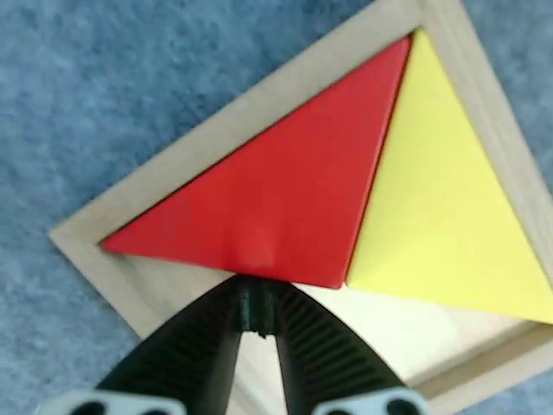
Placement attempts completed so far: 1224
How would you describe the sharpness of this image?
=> Slightly blurry
Depth to the red triangle at pixel (276, 207), please. Answer in millimeters. A rough figure will do.
=> 104
Estimate the real-world distance between the yellow triangle at pixel (441, 216) and the red triangle at pixel (276, 207). Answer in millimeters. A rough figure will do.
=> 44
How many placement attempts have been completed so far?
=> A total of 1224 placement attempts have been completed so far.
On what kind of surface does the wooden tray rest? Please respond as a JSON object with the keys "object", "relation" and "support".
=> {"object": "wooden tray", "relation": "on", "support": "mottled blue surface"}
At what distance from the camera does pixel (109, 111) appear (millimeters)? A rough figure will do.
=> 105
Checking: how far is pixel (416, 235) from my camera right now (millimeters)? A rough figure will do.
=> 107
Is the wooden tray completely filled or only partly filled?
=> Only partly filled
